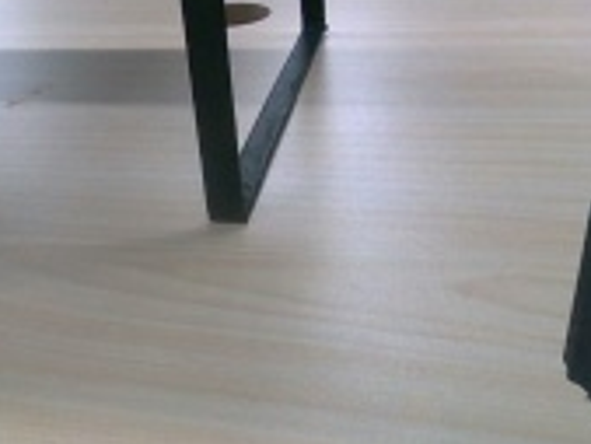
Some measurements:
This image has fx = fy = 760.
Range to the surface at x=379, y=29? No need to be exact. 53 centimeters
Say which is nearer to the lens: the surface at x=215, y=270 or the surface at x=194, y=190. The surface at x=215, y=270
Please identify which of the surface at x=57, y=393 and the surface at x=326, y=40 is nearest the camera. The surface at x=57, y=393
How far away from the viewer does the surface at x=372, y=64 sit? No need to be exact. 48 centimeters
What's the camera depth reading for the surface at x=438, y=29? No need to be exact. 52 centimeters
